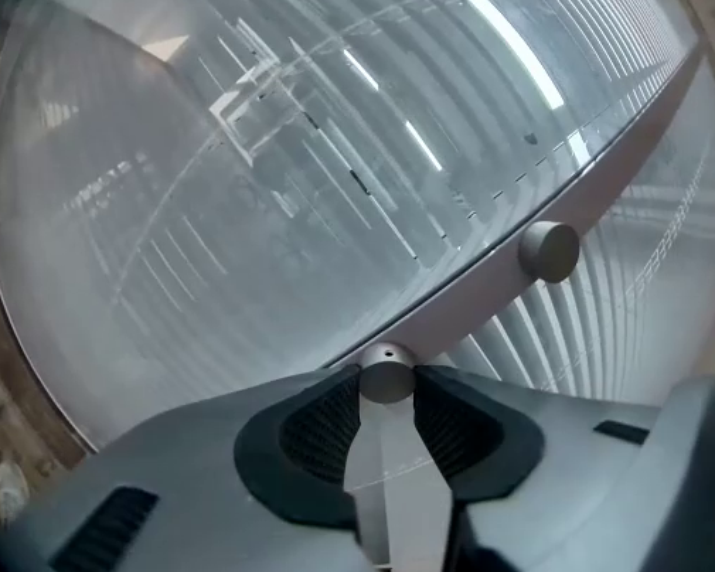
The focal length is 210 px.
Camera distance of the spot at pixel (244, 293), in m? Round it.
0.14 m
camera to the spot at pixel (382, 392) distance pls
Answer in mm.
104 mm
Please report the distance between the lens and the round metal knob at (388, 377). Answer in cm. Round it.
10 cm
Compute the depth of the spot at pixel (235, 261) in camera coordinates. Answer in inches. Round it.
5 in
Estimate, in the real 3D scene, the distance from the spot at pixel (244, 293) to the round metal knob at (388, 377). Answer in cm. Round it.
11 cm
